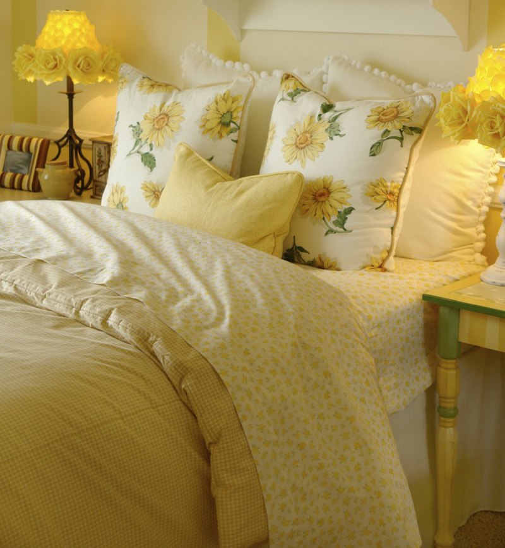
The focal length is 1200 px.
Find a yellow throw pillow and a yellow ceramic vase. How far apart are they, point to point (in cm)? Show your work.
Yellow throw pillow: at (230, 201), depth ≈ 326.9 cm
Yellow ceramic vase: at (57, 180), depth ≈ 417.6 cm
Difference across the image ≈ 63.6 cm
Depth difference = 417.6 - 326.9 = 90.7 cm
Distance = √(difference across the image² + depth difference²) = √(63.6² + 90.7²) = 110.8 cm
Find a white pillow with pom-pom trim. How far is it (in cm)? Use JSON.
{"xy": [432, 173], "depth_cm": 334.5}
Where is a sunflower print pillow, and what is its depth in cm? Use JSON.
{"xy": [345, 171], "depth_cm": 326.7}
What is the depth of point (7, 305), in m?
2.783
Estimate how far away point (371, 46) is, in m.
3.654
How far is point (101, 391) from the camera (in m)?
2.512
